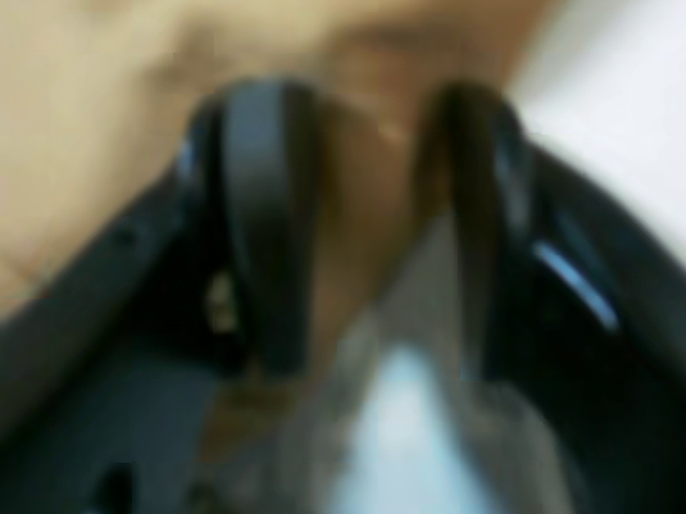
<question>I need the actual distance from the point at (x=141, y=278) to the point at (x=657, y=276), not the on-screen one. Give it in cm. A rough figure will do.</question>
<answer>Around 6 cm, point to point.</answer>
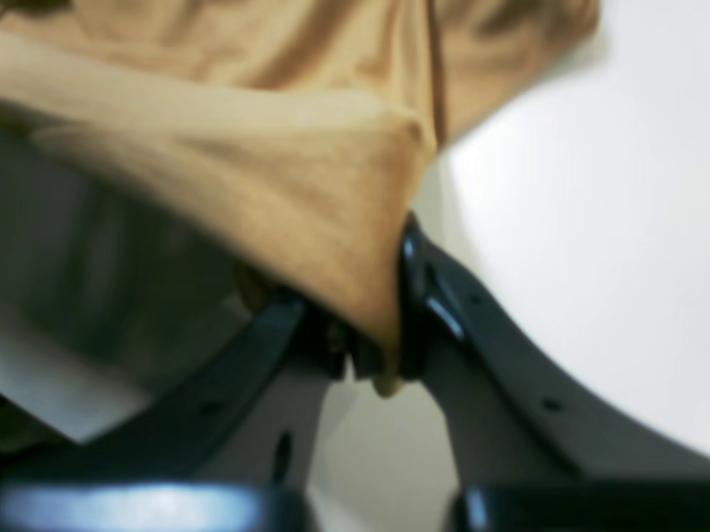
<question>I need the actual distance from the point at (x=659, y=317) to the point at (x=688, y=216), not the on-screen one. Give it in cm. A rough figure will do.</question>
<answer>Around 5 cm, point to point.</answer>
